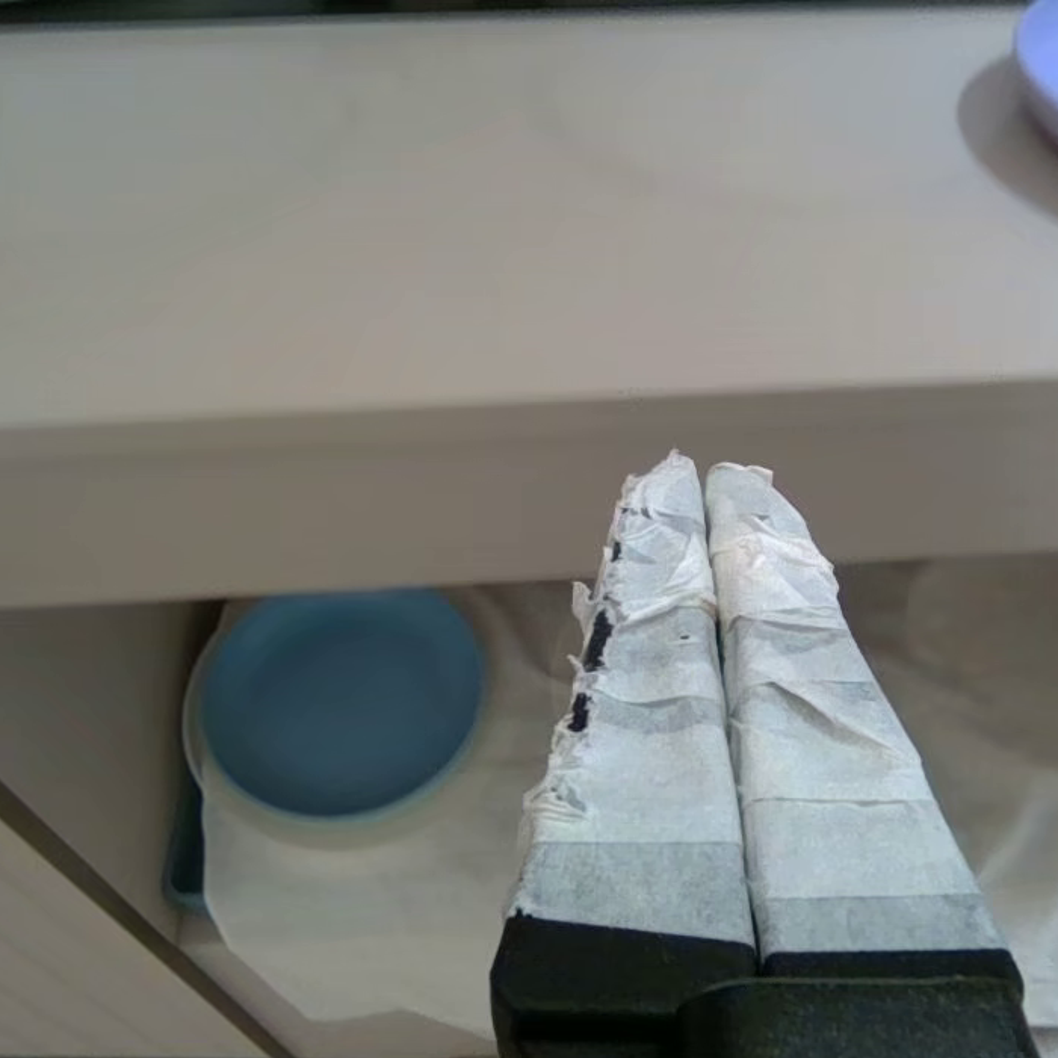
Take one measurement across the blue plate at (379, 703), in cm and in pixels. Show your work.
Physical size ≈ 18.9 cm
Opposite edges: (201, 712), (481, 698)
Size in pixels = √((481 - 201)² + (712 - 698)²) = 280 px
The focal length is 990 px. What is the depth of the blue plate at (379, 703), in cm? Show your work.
Depth = focal length × physical size / size in pixels = 990 × 18.9 / 280 = 66.8 cm
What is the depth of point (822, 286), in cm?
33.1
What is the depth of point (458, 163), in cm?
37.9
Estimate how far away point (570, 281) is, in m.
0.330
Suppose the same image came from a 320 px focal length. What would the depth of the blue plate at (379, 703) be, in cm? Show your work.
Depth = focal length × physical size / size in pixels = 320 × 18.9 / 280 = 21.6 cm
